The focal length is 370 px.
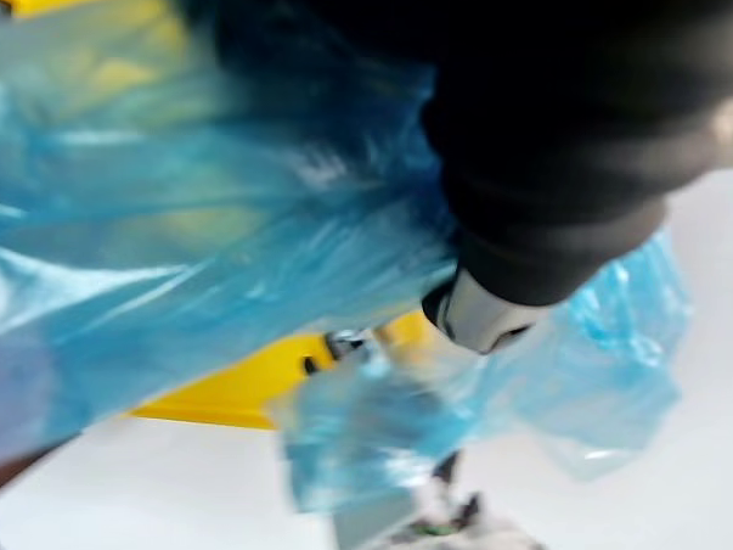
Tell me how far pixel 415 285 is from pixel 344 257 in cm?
2.1

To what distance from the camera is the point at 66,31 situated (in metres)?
0.086

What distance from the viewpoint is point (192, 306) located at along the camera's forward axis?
9.6cm

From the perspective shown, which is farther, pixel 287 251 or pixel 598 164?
pixel 287 251

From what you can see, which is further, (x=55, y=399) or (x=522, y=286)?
(x=55, y=399)

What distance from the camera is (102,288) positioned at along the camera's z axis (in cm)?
9.3

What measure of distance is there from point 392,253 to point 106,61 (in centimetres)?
7.7

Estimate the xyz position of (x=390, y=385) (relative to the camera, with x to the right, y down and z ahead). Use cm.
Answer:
(1.4, 6.2, 20.8)

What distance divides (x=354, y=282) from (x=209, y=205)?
40 mm

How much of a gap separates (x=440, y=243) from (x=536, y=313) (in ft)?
0.096

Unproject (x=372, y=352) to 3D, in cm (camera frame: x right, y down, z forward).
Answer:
(0.4, 4.7, 22.4)

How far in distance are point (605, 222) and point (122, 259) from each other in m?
0.106

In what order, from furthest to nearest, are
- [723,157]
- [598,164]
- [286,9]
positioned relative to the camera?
[723,157]
[286,9]
[598,164]

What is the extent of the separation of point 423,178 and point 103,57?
7.6cm

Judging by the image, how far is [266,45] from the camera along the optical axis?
3.25 inches

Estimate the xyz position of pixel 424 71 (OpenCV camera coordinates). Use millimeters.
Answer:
(12, -43, 78)

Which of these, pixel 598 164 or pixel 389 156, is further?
pixel 389 156

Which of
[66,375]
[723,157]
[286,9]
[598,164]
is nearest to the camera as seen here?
[598,164]

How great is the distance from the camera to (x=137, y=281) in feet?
0.303

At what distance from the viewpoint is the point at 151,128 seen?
88 mm

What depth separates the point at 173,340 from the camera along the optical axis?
10.2cm

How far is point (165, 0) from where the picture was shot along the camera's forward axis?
0.083 meters

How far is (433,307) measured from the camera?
107 mm
